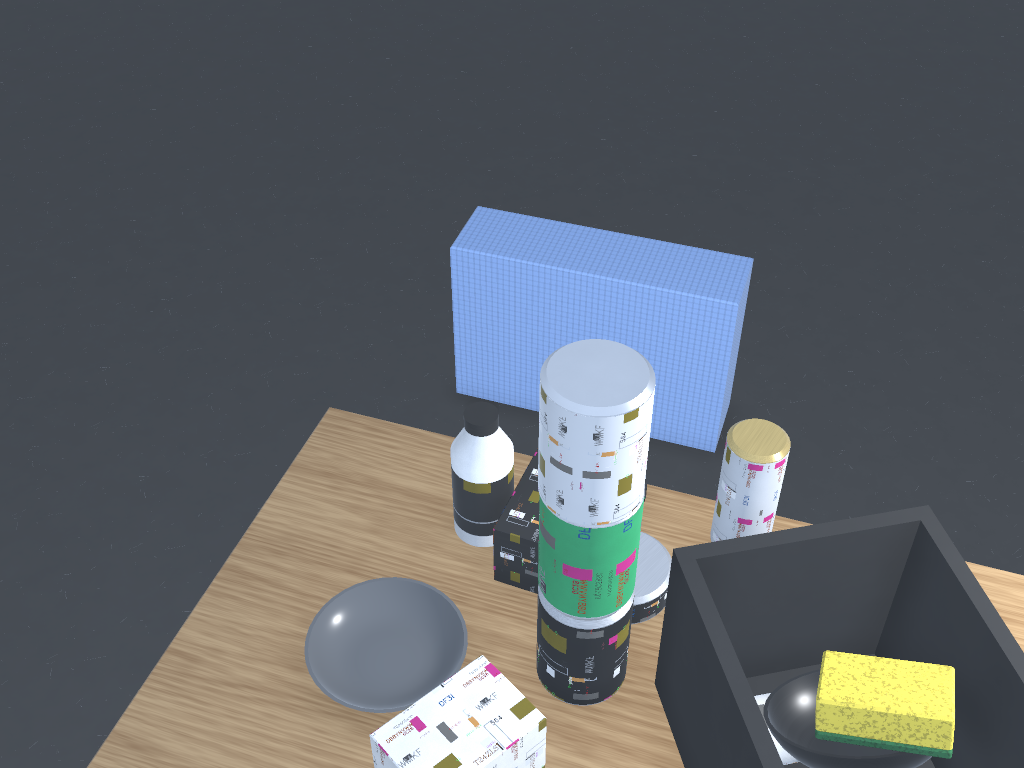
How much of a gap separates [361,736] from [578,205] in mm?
2421

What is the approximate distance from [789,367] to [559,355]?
2.030m

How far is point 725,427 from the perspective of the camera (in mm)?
2547

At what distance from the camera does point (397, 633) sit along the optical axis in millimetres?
991

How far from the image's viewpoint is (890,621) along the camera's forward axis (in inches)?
36.92

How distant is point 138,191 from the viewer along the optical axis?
128.19 inches

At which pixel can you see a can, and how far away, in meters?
(750, 479), 0.979 meters

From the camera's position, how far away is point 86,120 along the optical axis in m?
3.552

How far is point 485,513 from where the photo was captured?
3.398ft

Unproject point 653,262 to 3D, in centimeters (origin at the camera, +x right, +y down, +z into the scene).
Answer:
(28.1, -24.1, 231.9)

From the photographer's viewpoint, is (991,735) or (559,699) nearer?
(991,735)

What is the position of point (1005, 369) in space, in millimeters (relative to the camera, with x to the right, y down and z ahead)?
(1135, -33, 2688)

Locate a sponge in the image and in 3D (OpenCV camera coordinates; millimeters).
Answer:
(886, 704), at (242, 208, 757)

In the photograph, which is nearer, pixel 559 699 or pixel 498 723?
pixel 498 723

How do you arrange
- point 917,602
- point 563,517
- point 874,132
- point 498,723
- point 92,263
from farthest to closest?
point 874,132, point 92,263, point 917,602, point 563,517, point 498,723

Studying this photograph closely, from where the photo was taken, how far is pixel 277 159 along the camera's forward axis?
338.1cm

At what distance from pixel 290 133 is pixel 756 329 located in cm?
155.5

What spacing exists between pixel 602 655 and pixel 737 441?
216mm

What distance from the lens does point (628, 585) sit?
0.864 metres
